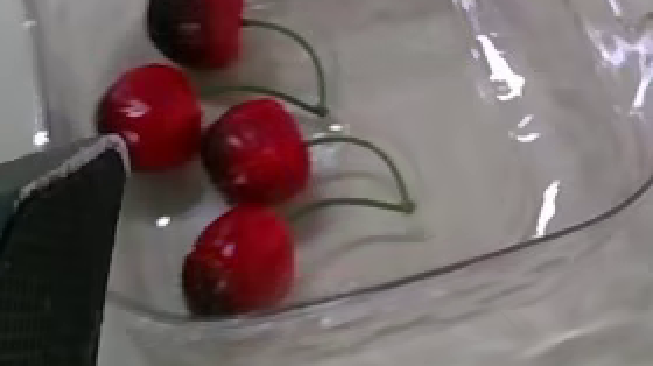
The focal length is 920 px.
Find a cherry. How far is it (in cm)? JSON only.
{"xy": [150, 108], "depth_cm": 26.1}
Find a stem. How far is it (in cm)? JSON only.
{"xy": [248, 22], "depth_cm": 29.5}
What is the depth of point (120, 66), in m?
0.295
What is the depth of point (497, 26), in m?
0.300
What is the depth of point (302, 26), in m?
0.303
